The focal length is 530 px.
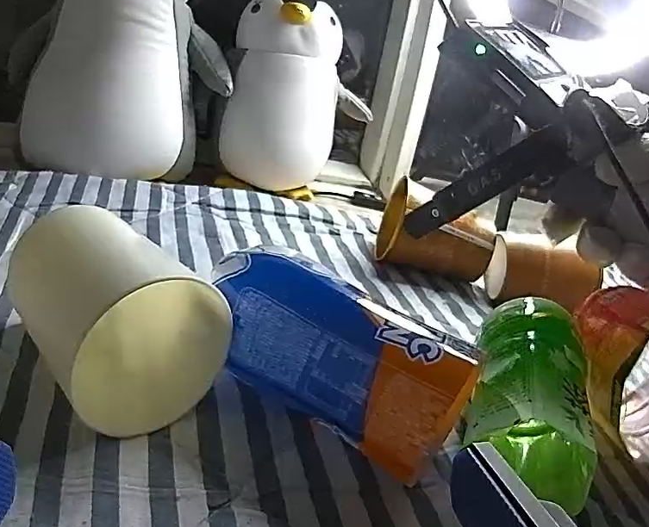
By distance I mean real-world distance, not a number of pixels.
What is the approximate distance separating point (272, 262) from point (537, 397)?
0.13 m

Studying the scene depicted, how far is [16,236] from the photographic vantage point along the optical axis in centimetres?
31.5

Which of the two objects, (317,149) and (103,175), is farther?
(317,149)

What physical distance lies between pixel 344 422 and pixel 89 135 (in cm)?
34.8

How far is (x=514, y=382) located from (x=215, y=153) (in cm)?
39.2

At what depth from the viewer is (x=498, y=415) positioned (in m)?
0.20

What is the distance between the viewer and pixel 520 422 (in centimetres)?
18.8

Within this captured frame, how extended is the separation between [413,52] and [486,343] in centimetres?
41.8

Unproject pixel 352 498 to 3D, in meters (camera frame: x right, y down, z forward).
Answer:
(0.014, 0.094, 0.200)

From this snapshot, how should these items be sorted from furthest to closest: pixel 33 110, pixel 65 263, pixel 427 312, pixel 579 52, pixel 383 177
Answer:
1. pixel 383 177
2. pixel 579 52
3. pixel 33 110
4. pixel 427 312
5. pixel 65 263

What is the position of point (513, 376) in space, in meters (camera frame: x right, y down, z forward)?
(0.083, 0.048, 0.218)

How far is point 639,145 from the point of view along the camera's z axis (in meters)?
0.25

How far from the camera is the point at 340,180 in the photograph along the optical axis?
62.0 cm

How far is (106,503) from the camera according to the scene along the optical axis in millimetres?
163

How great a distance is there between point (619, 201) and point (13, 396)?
1.087 feet

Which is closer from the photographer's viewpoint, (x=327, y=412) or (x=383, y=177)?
(x=327, y=412)

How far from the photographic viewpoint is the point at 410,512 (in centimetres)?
19.9

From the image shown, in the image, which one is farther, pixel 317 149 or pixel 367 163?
pixel 367 163

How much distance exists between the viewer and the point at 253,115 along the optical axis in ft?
1.62

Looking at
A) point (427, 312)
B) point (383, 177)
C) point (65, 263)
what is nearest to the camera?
point (65, 263)

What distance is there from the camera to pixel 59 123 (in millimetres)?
415

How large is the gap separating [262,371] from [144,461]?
62 mm

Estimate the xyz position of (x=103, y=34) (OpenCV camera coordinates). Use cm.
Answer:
(-18.2, -20.1, 39.8)
